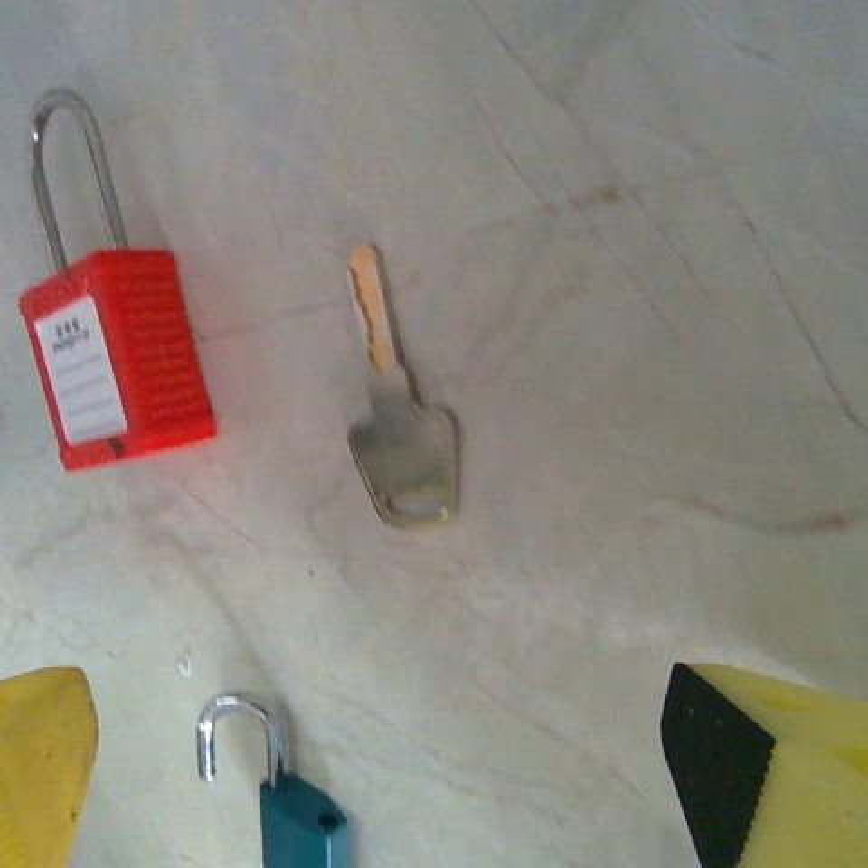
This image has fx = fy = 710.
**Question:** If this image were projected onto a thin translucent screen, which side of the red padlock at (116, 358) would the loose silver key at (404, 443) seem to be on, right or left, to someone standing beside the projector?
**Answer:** Right

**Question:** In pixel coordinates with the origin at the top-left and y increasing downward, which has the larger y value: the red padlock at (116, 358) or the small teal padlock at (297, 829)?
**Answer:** The small teal padlock

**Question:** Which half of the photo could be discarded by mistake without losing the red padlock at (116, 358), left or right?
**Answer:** Right

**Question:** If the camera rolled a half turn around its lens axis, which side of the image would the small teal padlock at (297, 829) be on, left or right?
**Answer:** Right

